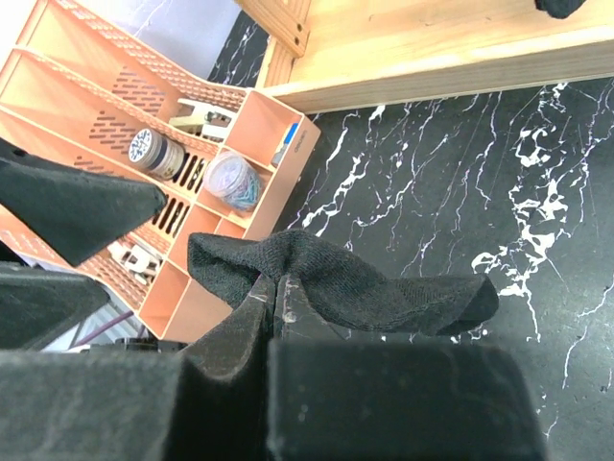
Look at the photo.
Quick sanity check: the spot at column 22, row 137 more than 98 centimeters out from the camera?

Nope

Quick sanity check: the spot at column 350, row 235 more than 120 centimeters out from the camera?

Nope

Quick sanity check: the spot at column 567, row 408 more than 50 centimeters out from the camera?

Nope

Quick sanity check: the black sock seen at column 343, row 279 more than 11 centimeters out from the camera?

Yep

